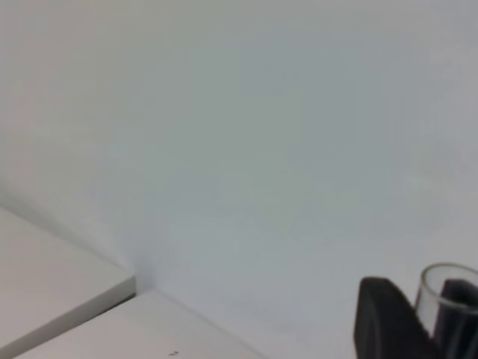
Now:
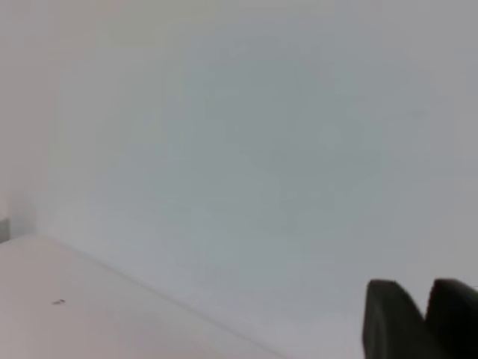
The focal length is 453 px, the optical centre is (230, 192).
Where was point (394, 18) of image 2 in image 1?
[407, 179]
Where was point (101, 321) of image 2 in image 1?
out of view
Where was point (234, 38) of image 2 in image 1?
[293, 176]
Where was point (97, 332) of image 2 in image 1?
out of view
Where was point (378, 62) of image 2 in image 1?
[398, 208]
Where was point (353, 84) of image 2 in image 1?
[382, 220]
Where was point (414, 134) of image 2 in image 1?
[431, 264]
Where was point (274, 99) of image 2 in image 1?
[325, 221]
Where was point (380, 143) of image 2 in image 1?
[406, 266]
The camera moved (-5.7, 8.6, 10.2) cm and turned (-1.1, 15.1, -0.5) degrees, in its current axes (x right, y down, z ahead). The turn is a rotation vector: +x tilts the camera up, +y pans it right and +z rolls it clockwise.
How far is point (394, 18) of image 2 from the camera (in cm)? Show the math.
In image 1: (407, 179)
Lens distortion: small
Without the rotation = (407, 179) rotated by (1.1, -15.1, 0.5) degrees = (280, 172)
Parallax in y = 172 - 18 = 154 px
Pixels from centre = 172 - 192 = -20 px
Depth = (focal length * move down - pixels from centre * move ahead) / parallax = (453 * 8.6 - (-20) * 10.2) / 154 = (3895.8 - (-204)) / 154 = 4099.8 / 154 = 26.6 cm
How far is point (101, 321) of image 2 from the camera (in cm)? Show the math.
In image 1: out of view, so can't triangulate
Estimated depth ~ 41.9 cm
